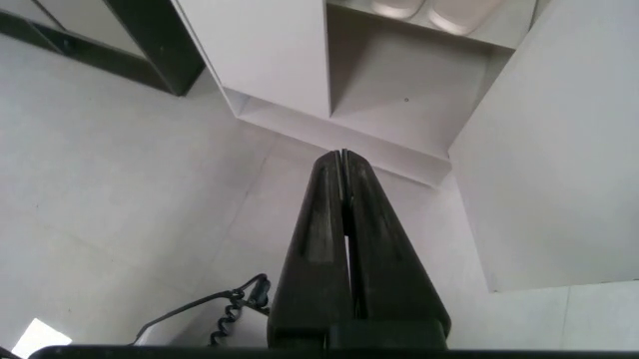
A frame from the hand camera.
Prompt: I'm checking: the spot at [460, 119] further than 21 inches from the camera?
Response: yes

